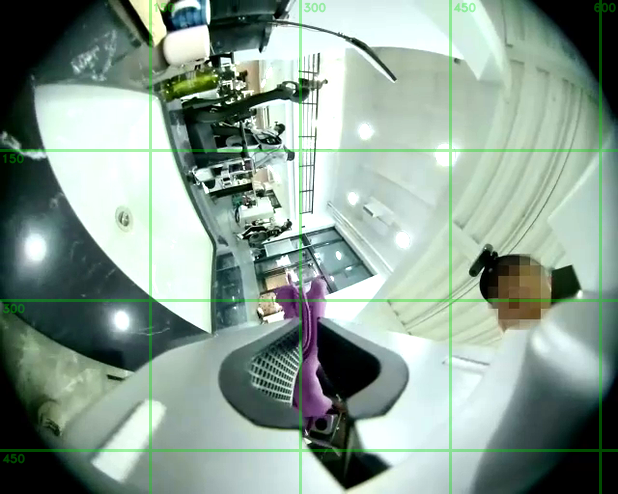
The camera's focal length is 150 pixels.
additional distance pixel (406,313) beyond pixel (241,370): 2033 mm
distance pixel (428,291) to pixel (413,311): 508 mm
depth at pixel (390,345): 59 mm
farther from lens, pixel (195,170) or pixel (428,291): Pixel (428,291)
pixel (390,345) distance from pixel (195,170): 509 mm
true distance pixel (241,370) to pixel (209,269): 371 mm
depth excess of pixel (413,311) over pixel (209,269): 1599 mm
